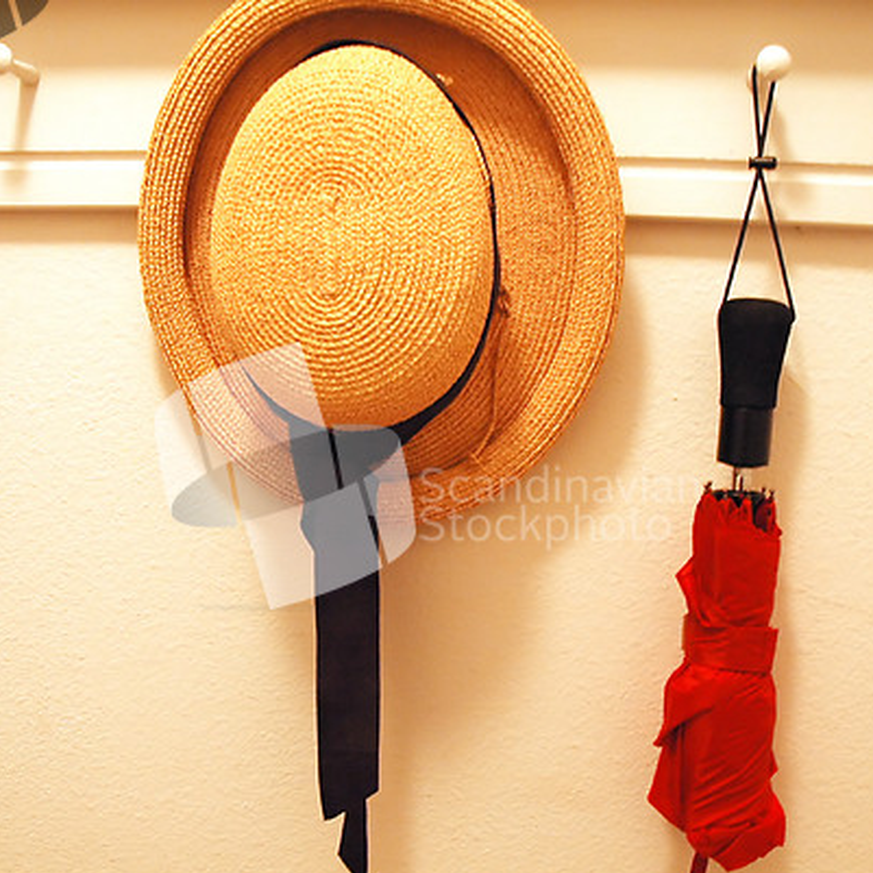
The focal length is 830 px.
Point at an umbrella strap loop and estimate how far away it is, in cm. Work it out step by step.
Position in the image: (763, 188)
Edges: (756, 68), (791, 310)
Apparent span = sqrt((791 - 756)^2 + (310 - 68)^2) = 245 px
Physical span ≈ 14.1 cm
Depth = focal length * physical span / apparent span = 830 * 14.1 / 245 = 47.8 cm
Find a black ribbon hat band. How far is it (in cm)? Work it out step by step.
Position in the image: (360, 549)
Edges: (340, 856), (419, 66)
Apparent span = sqrt((419 - 340)^2 + (856 - 66)^2) = 794 px
Physical span ≈ 50.1 cm
Depth = focal length * physical span / apparent span = 830 * 50.1 / 794 = 52.4 cm
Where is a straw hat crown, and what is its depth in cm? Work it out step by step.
Position in the image: (355, 236)
Edges: (347, 48), (364, 423)
Apparent span = sqrt((364 - 347)^2 + (423 - 48)^2) = 375 px
Physical span ≈ 19.5 cm
Depth = focal length * physical span / apparent span = 830 * 19.5 / 375 = 43.2 cm
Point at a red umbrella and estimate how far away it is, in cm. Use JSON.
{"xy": [734, 591], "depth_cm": 48.3}
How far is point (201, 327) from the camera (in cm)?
51.8
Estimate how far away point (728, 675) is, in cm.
49.4
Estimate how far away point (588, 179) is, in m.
0.47
